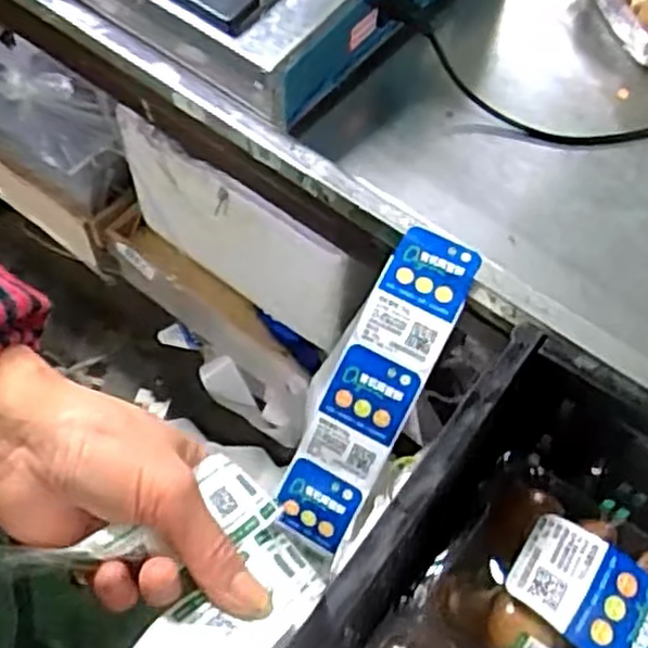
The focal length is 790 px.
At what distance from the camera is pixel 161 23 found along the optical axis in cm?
66.5

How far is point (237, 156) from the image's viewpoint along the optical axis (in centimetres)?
66.7

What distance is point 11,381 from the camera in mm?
303

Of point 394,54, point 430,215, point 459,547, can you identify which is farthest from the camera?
point 394,54

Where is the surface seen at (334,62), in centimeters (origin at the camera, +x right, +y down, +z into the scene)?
(0.9, -21.8, 65.9)

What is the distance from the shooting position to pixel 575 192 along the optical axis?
66.7cm

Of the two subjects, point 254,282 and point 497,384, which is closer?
point 497,384

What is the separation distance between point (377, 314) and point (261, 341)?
0.389m

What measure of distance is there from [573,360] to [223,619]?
0.723ft

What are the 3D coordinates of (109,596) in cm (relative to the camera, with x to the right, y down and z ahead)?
(-8.4, 10.7, 31.4)

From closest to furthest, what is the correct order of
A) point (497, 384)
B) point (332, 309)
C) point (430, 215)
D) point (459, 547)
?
point (497, 384) → point (459, 547) → point (430, 215) → point (332, 309)

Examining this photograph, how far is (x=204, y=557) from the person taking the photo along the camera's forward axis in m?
0.311

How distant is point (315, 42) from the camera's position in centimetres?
62.3

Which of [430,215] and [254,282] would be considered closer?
[430,215]

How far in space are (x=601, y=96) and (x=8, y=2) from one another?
536mm

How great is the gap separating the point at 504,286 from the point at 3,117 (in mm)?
629

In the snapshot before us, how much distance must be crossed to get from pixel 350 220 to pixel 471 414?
0.852ft

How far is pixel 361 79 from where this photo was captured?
2.406 feet

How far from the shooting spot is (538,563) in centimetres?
44.6

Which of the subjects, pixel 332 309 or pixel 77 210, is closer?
pixel 332 309

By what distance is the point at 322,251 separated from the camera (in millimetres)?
779

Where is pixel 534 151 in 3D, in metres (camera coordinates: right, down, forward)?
(0.182, -0.150, 0.683)

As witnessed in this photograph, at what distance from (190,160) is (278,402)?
336 millimetres
